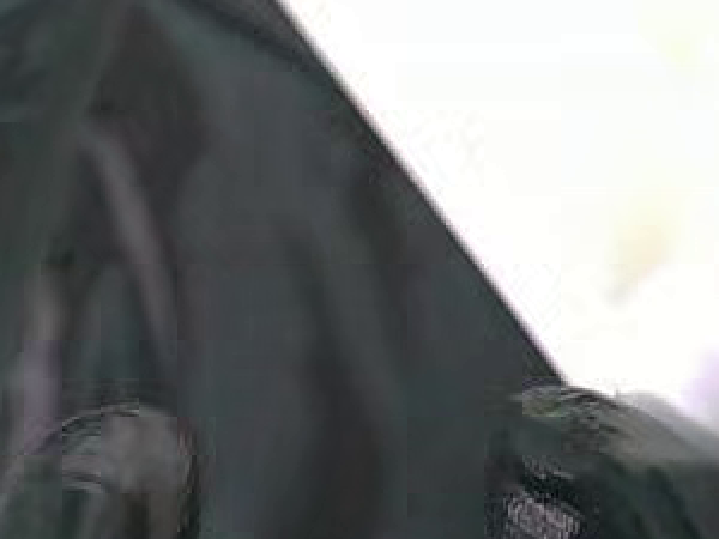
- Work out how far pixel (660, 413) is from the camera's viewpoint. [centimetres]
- Measured from the camera, pixel (660, 413) is 9.0 cm away.
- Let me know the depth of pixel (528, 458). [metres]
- In camera coordinates, pixel (528, 458) has a depth of 0.084 m.
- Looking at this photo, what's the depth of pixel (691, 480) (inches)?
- The camera is separated from pixel (691, 480) by 2.8 in.
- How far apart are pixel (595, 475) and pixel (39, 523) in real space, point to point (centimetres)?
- Between pixel (595, 475) and pixel (39, 523), the distance is 4.1 cm.
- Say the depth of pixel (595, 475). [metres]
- From the viewpoint of this photo, pixel (595, 475) is 0.074 m away.
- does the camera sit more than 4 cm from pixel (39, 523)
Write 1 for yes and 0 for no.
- 1
